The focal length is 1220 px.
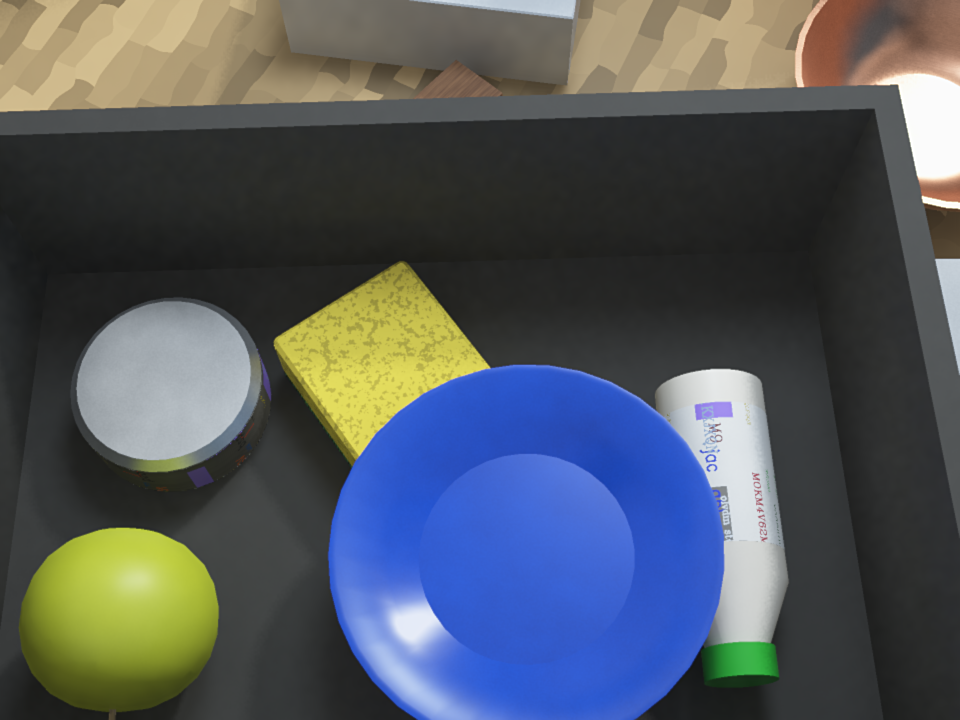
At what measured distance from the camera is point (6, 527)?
0.543m

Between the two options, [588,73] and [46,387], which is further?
[588,73]

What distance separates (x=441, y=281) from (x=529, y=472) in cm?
12.8

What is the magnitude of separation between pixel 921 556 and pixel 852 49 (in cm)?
30.0

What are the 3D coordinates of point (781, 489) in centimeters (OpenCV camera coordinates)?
(13.7, 5.9, 55.5)

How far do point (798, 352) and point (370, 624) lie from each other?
0.803 feet

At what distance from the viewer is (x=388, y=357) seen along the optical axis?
0.545 metres

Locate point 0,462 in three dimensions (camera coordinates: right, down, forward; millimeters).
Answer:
(-211, 45, 538)

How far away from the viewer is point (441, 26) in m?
0.624

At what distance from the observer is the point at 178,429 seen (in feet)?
1.747

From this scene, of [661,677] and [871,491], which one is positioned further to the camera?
[871,491]

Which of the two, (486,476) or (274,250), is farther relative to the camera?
(274,250)

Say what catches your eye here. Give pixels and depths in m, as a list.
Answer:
- plate (526, 551): 0.501 m

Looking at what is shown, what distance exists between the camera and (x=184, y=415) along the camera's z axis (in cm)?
53.5

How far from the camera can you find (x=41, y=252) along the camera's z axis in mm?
586

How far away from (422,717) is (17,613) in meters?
0.196

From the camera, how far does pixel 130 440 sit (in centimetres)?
53.1

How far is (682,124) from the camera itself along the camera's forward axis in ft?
1.659
